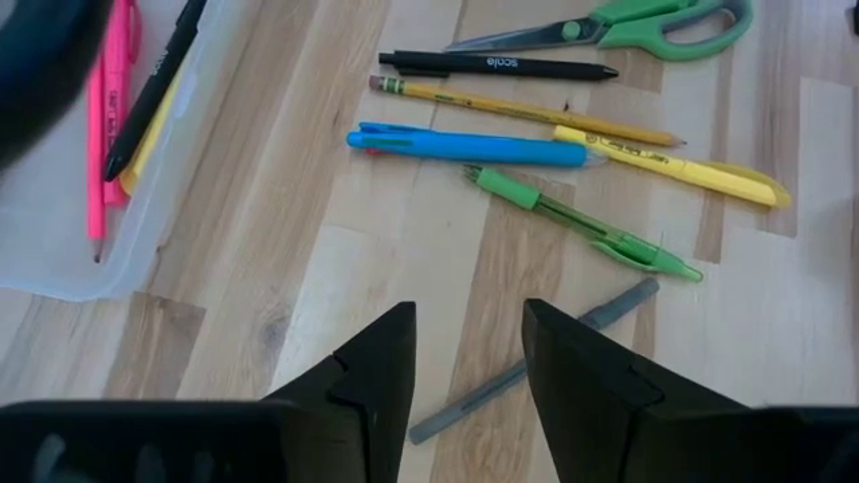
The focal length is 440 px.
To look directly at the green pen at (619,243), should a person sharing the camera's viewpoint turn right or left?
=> right
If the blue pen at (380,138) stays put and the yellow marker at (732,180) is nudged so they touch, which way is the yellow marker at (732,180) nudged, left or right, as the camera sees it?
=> left
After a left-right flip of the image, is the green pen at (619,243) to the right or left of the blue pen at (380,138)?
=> left
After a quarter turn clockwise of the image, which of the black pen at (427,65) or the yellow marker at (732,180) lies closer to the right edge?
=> the black pen
